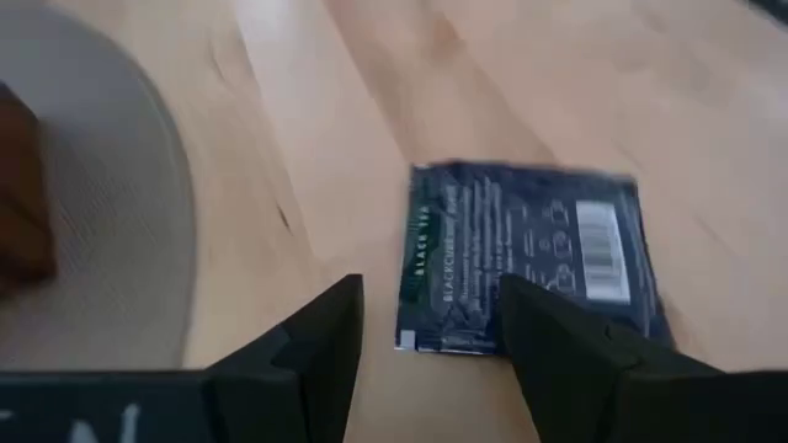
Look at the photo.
The gripper is lined up with the dark navy square tea sachet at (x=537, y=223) once it moves 33 millimeters to the right and 14 millimeters up.
From the viewpoint of this photo, the dark navy square tea sachet is 124 millimeters away.
